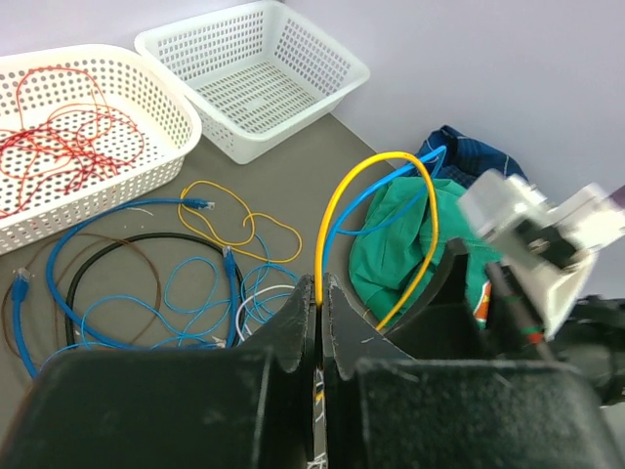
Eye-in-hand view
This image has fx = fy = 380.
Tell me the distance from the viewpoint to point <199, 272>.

~0.511 m.

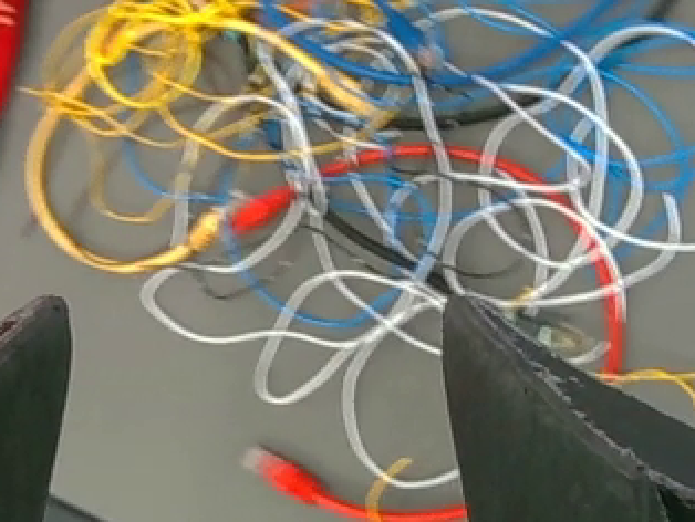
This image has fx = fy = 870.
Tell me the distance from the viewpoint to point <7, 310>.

~0.525 m.

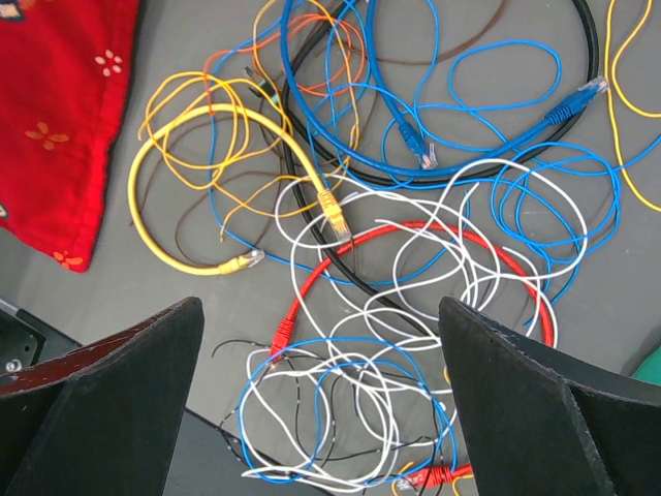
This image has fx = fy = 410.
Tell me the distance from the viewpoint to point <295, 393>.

~0.347 m.

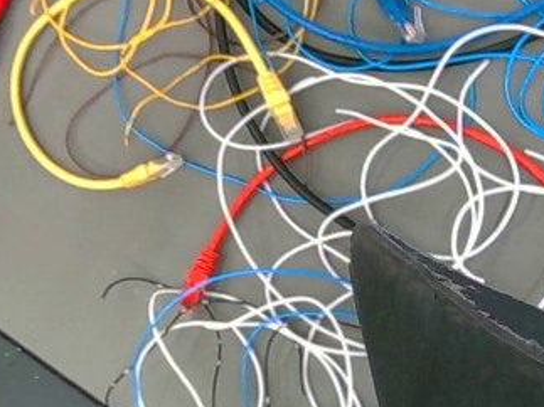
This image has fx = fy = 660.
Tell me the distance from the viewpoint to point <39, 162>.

~0.454 m.

